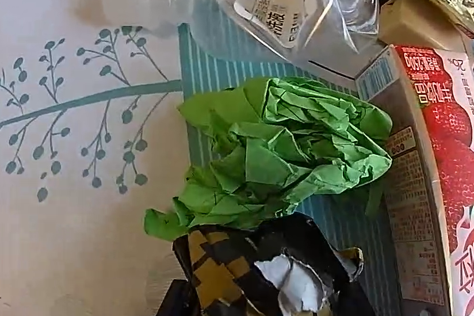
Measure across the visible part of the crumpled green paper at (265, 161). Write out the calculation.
True span ≈ 4.7 cm
Edge pixels: (253, 78), (274, 217)
Span in the image = sqrt((274 - 253)^2 + (217 - 78)^2) = 141 px
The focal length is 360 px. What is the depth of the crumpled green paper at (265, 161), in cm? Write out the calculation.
Depth = focal length * true span / span in the image = 360 * 4.7 / 141 = 12.0 cm
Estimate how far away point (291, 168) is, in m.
0.111
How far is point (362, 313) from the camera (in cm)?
9.7
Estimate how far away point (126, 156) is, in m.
0.142
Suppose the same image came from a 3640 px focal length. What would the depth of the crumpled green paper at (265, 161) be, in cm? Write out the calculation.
Depth = focal length * true span / span in the image = 3640 * 4.7 / 141 = 121.3 cm
